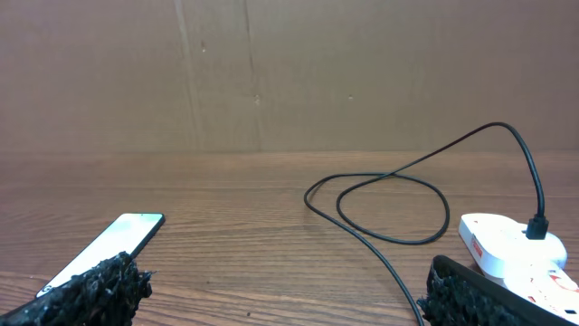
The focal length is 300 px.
How far ahead along the tool axis is the phone from the TCP?
A) 52.3 cm
B) 36.9 cm
C) 26.1 cm
D) 74.0 cm
Answer: C
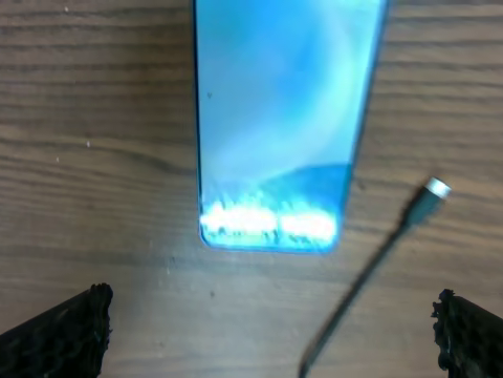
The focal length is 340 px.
How far ahead along the tool axis is the phone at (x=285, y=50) from the TCP?
A) 2.8 cm
B) 4.7 cm
C) 7.8 cm
D) 13.1 cm
Answer: C
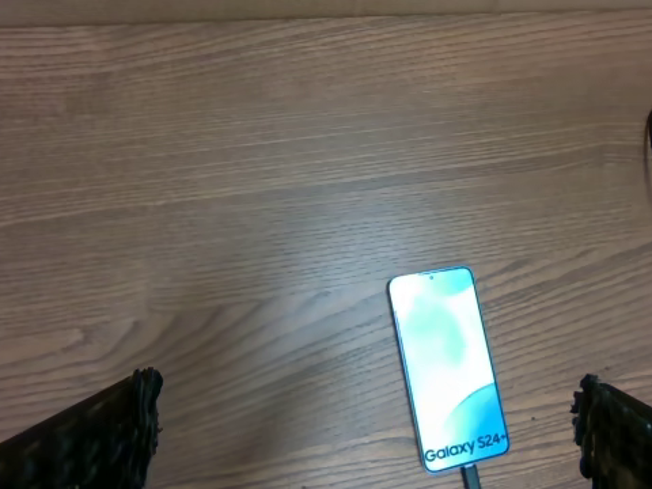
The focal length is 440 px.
How far ahead along the tool axis is the phone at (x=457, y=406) from the TCP?
A) 19.3 cm
B) 28.8 cm
C) 13.0 cm
D) 8.7 cm
Answer: A
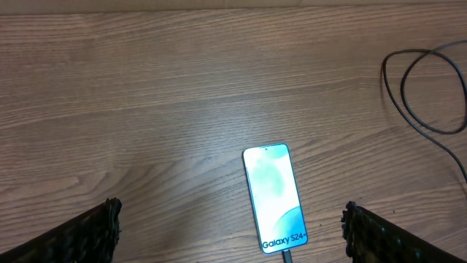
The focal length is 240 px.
How far ahead along the tool axis is the phone from the TCP?
A) 5.1 cm
B) 19.9 cm
C) 10.1 cm
Answer: B
